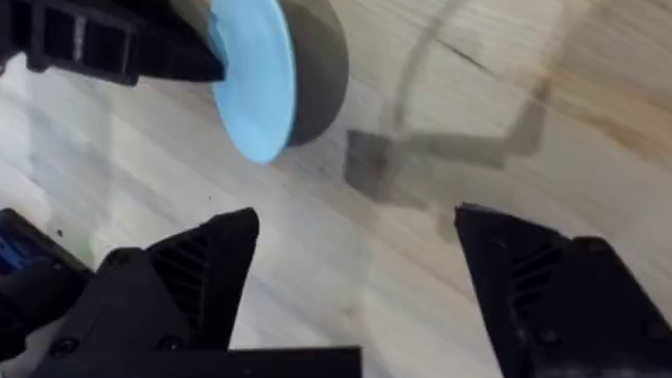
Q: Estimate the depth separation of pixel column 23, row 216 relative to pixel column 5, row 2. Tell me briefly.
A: Just about 276mm.
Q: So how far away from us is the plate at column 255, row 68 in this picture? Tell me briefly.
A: Roughly 265mm from the viewpoint.
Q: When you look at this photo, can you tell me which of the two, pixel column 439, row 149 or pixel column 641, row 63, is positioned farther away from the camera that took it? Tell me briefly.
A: Pixel column 439, row 149 lies farther out.
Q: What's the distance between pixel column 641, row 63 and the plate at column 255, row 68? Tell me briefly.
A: That's roughly 208mm.
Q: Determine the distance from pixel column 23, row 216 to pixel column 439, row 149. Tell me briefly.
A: Somewhere around 475mm.
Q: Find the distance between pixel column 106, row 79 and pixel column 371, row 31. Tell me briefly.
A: Approximately 155mm.
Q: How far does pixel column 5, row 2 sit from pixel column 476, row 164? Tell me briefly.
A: Straight line: 263mm.
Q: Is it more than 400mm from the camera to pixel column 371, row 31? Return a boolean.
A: False
